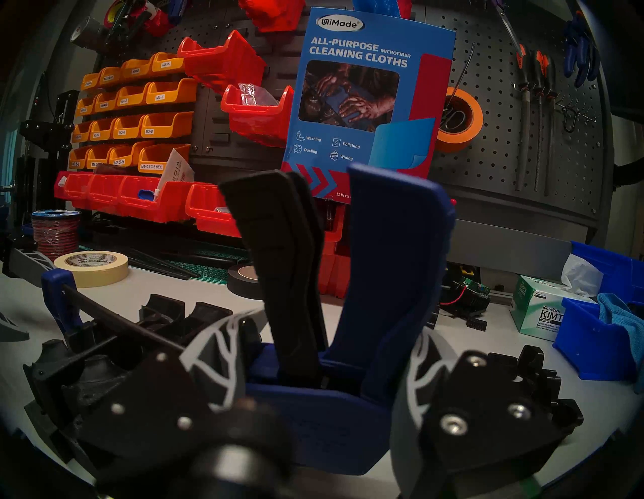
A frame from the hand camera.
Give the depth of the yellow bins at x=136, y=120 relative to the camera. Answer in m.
0.516 metres.

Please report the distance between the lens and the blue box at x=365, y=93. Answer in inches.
10.6 inches.

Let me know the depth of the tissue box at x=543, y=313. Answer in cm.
32.1 centimetres.

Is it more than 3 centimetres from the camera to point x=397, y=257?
Yes.

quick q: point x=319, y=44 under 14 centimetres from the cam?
No.

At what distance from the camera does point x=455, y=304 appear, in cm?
38.8 centimetres.

